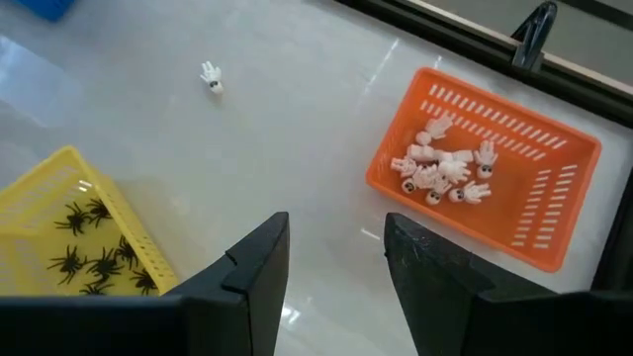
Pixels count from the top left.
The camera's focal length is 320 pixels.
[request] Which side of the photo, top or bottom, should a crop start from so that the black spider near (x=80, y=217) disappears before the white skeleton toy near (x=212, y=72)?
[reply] bottom
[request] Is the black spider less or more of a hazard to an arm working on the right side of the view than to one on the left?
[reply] less
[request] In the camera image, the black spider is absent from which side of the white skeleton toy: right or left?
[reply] right
